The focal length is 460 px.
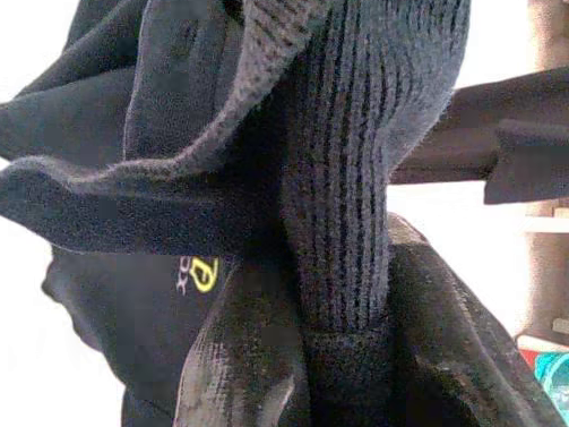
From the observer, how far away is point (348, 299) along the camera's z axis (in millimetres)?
62

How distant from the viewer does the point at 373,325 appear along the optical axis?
6.3cm

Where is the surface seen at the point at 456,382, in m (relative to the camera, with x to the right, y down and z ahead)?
(0.021, 0.020, 0.053)

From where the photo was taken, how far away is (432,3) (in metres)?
0.063

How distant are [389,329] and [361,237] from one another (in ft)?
0.047

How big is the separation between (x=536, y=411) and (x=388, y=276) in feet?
0.080

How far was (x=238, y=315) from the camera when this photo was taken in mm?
62

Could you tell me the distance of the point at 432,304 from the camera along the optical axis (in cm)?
6.2

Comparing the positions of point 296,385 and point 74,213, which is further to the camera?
point 74,213

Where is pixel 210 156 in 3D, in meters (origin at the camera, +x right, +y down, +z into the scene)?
(-0.011, -0.008, 0.069)

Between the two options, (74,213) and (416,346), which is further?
(74,213)

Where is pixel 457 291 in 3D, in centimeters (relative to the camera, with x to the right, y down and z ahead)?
(2.5, 1.1, 6.5)

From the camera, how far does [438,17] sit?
64 mm

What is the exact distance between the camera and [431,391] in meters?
0.055

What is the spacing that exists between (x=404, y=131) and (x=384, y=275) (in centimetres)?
2.1

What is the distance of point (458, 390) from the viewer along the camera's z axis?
0.173 feet

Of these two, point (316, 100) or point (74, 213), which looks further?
point (74, 213)

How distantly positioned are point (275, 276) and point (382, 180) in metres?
0.022

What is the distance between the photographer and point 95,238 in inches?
3.59
